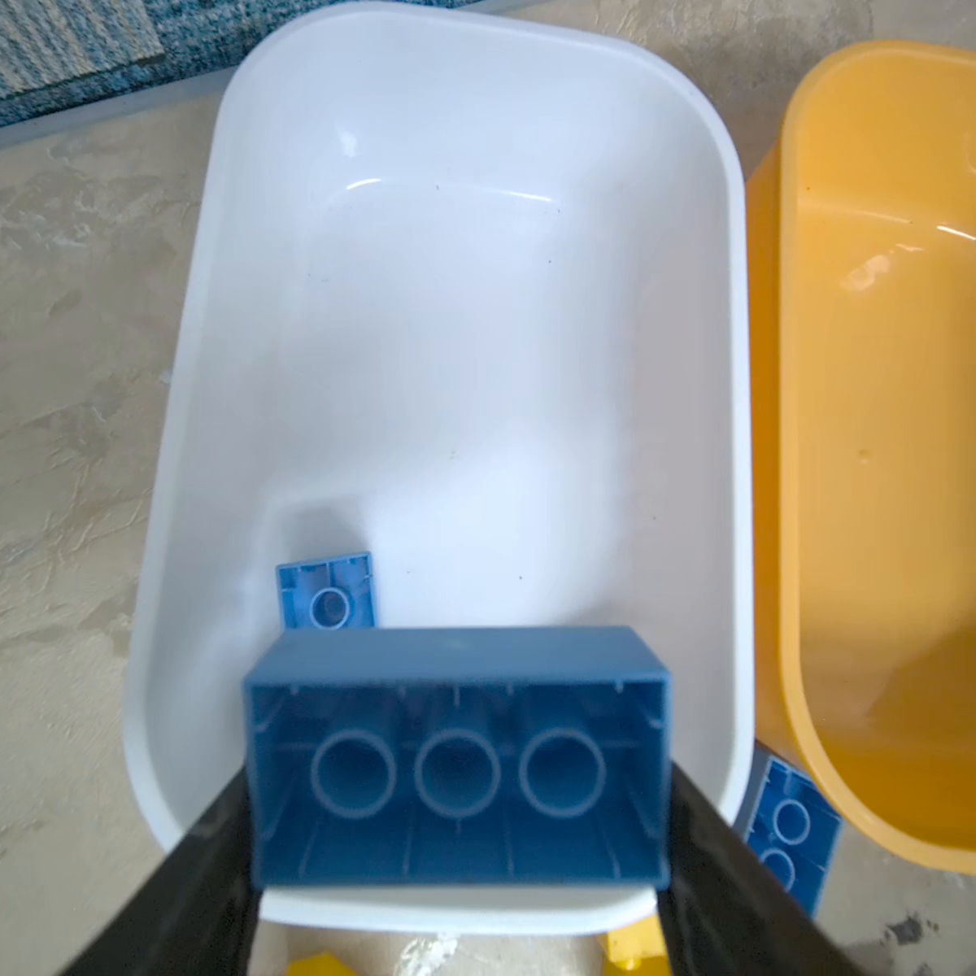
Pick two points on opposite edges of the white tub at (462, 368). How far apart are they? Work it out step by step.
True span: about 16.3 cm
Opposite edges: (165, 426), (748, 421)
Span in pixels = sqrt((748 - 165)^2 + (426 - 421)^2) = 583 px
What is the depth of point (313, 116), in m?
0.192
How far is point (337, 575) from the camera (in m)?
0.183
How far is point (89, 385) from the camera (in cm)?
21.1
